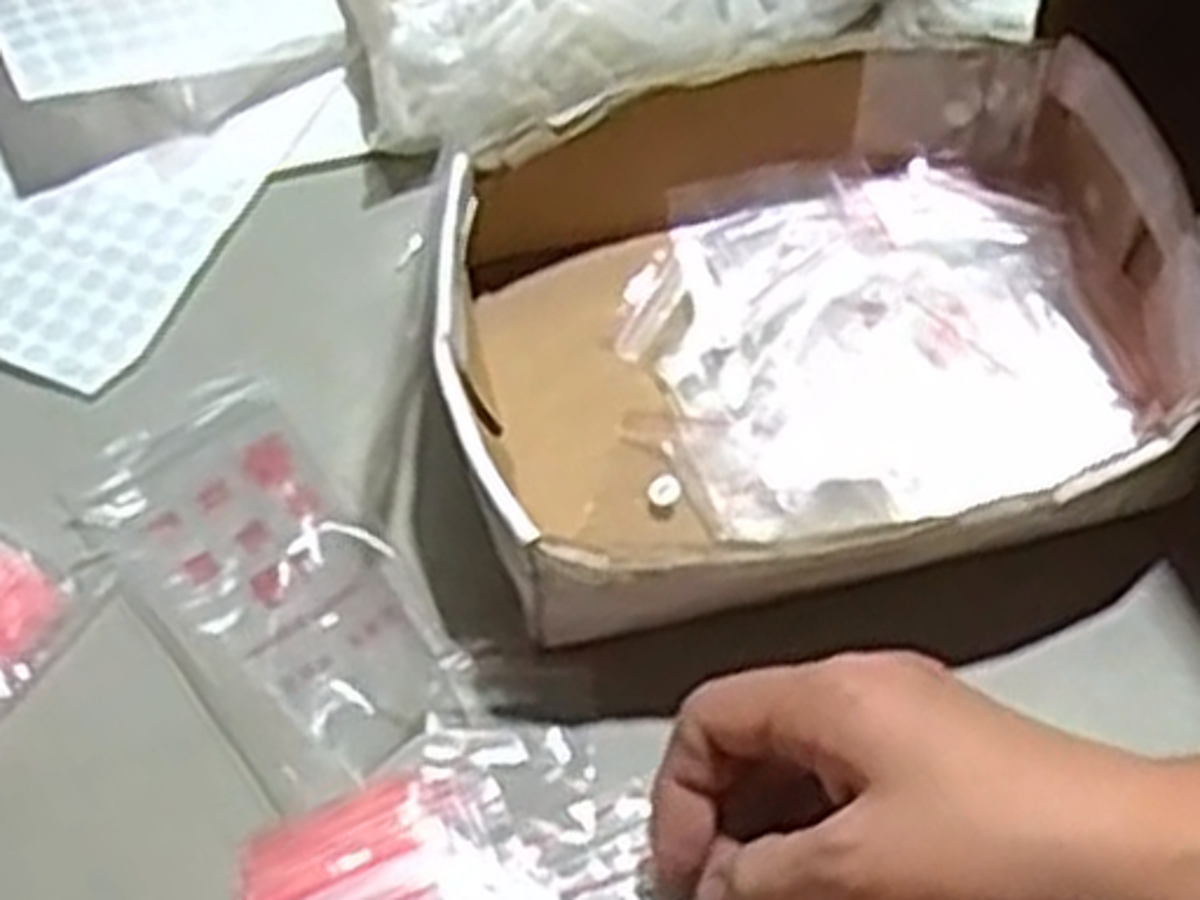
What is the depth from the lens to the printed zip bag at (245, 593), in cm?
54.7
